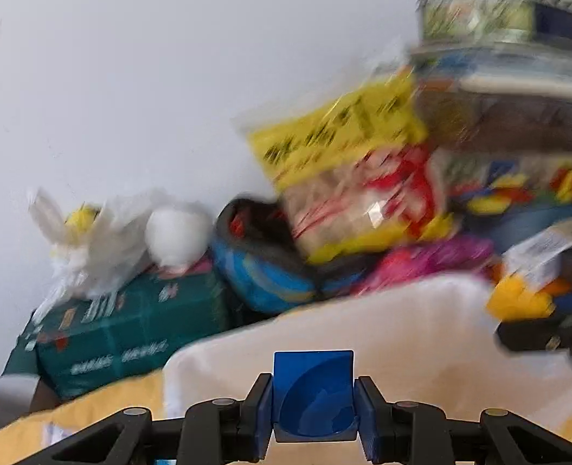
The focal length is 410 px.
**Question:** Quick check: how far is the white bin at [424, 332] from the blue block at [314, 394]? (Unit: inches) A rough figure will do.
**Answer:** 10 inches.

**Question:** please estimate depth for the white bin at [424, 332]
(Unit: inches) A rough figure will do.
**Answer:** 14 inches.

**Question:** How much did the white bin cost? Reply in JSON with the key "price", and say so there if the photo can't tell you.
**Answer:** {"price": "can't tell from the photo"}

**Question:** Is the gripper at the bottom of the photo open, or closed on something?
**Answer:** It is closed on a blue block.

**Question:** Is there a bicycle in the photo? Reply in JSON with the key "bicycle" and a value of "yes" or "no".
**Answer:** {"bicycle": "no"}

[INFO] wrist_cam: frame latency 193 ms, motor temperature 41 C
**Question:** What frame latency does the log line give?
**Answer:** 193 ms

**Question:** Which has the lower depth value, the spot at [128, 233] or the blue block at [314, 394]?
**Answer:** The blue block at [314, 394].

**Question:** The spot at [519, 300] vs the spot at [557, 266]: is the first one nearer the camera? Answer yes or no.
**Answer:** Yes.

